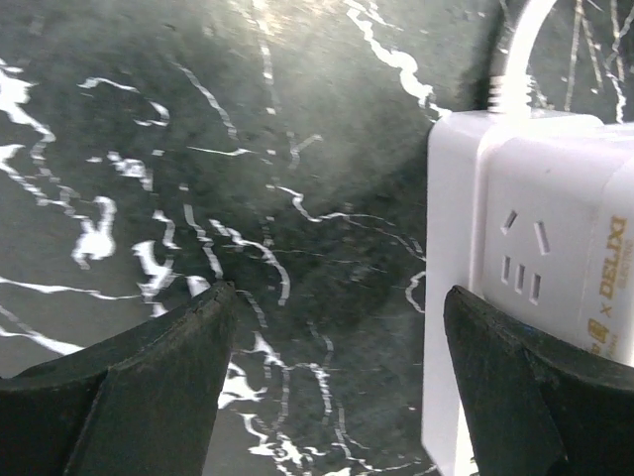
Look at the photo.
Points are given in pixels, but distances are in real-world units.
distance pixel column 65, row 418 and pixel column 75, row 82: 9.6 centimetres
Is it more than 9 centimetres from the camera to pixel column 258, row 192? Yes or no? yes
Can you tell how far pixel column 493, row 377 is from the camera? 9.8 centimetres
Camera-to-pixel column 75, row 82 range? 12.2 centimetres
